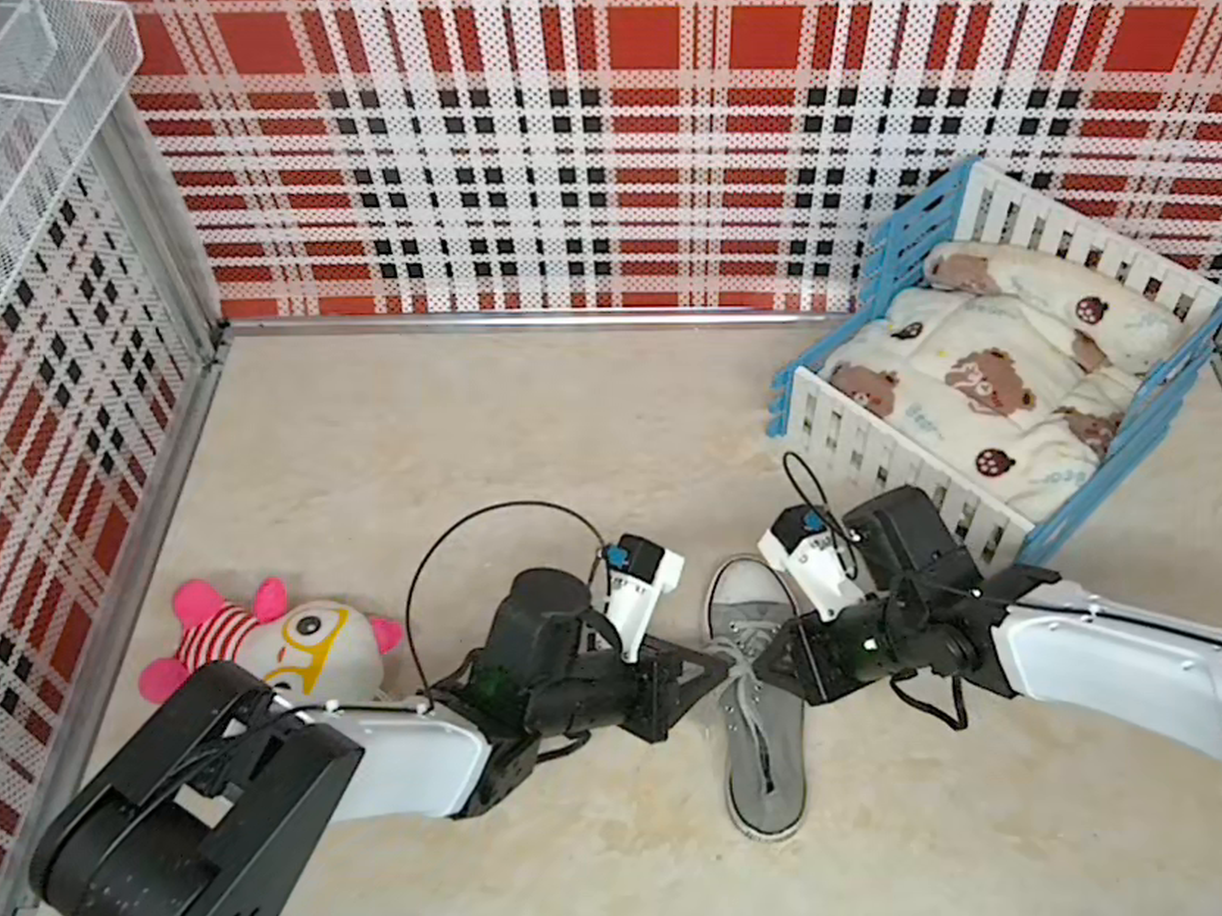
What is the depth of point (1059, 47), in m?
1.022
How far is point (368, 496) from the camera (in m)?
1.092
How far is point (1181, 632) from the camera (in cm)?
56.8
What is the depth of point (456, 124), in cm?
109.6
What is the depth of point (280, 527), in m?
1.069
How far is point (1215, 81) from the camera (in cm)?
104.6
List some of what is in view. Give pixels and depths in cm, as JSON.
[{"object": "bear print blanket", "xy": [1030, 380], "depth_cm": 103.7}, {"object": "white blue toy crib", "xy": [999, 352], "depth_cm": 105.1}]
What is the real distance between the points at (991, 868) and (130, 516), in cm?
90.3
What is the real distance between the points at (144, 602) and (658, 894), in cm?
55.3
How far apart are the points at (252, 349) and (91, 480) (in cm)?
25.1
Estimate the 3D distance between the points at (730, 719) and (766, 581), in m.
0.144
